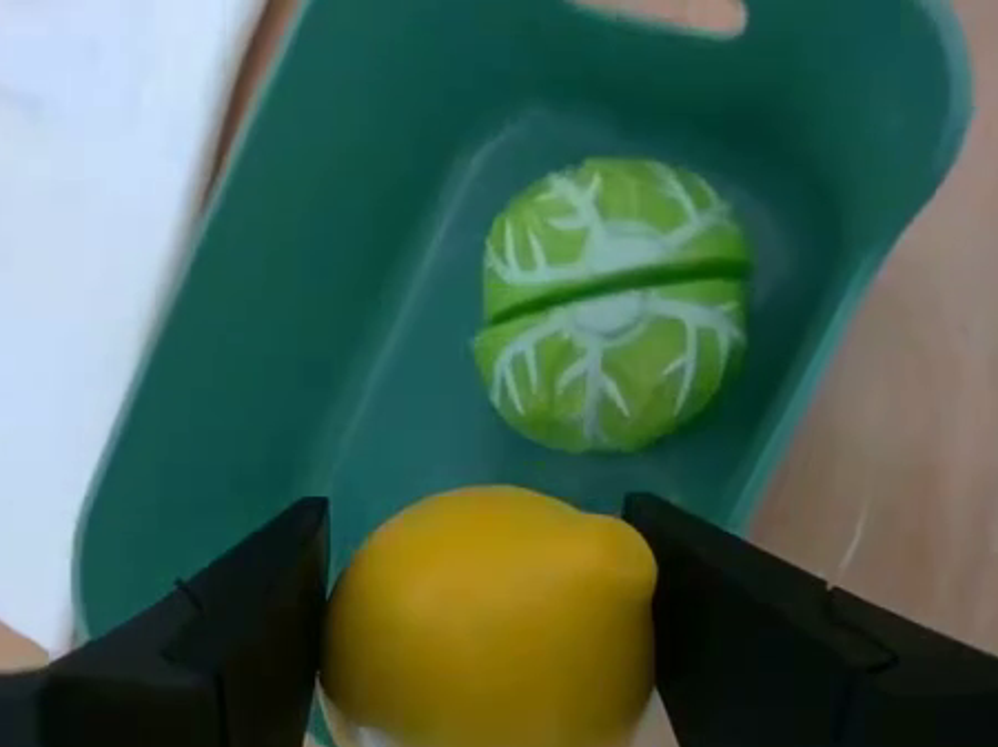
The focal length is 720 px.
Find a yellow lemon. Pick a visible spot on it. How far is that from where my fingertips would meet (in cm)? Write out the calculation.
Where the fingertips would meet: pixel (476, 522), depth: about 10.9 cm
Yellow lemon: pixel (489, 663), depth: about 7.7 cm
Ahead = object depth - fingertip depth = 7.7 - 10.9 = -3.2 cm
Right of the fingertips: about -0.2 cm
Down from the fingertips: about 1.0 cm
Distance = sqrt(ahead^2 + right^2 + down^2) = sqrt((-3.2)^2 + (-0.2)^2 + 1.0^2) = 3.4 cm
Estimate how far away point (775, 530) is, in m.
0.139
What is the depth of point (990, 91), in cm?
13.2
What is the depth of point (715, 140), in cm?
14.1
